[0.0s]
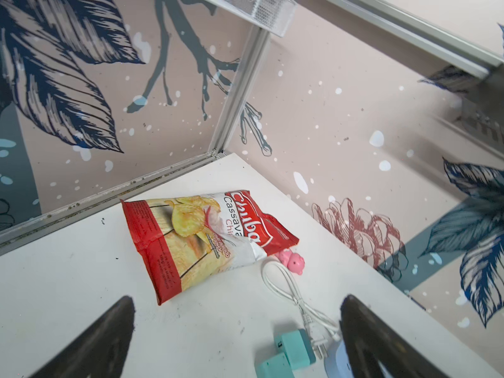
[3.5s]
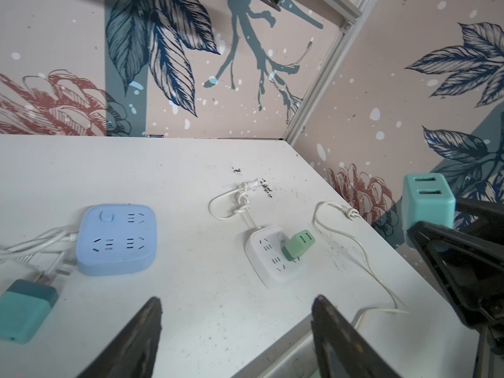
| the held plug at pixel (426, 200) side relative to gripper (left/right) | right |
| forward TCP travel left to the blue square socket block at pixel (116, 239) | 17 cm |
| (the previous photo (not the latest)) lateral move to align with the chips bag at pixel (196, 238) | left by 6 cm |
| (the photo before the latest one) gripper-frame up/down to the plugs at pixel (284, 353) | down by 24 cm |
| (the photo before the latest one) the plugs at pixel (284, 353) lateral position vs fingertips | right by 7 cm |
